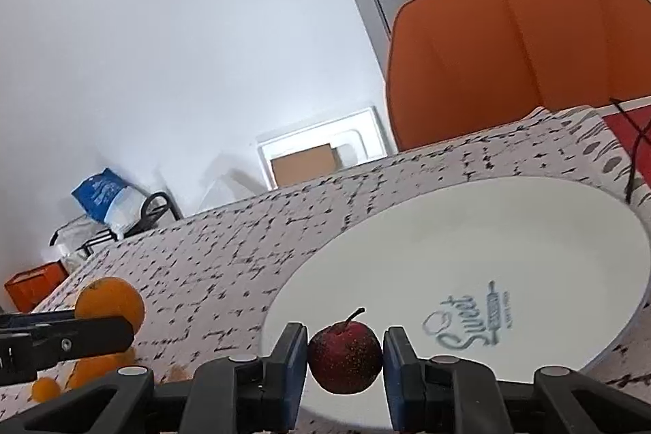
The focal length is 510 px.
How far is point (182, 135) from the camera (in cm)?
193.9
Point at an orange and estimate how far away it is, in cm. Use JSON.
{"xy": [104, 298], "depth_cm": 22.3}
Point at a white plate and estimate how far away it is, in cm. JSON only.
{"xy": [517, 276], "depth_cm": 27.8}
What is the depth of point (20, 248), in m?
2.33
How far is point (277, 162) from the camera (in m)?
1.88
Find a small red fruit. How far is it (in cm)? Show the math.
Location: (343, 353)
Opposite edges: (331, 326), (360, 391)
Size in pixels = √((360 − 331)² + (391 − 326)²) = 71 px
Physical size ≈ 1.9 cm
Distance = focal length × physical size ÷ size in pixels = 510 × 1.9 ÷ 71 = 13.6 cm
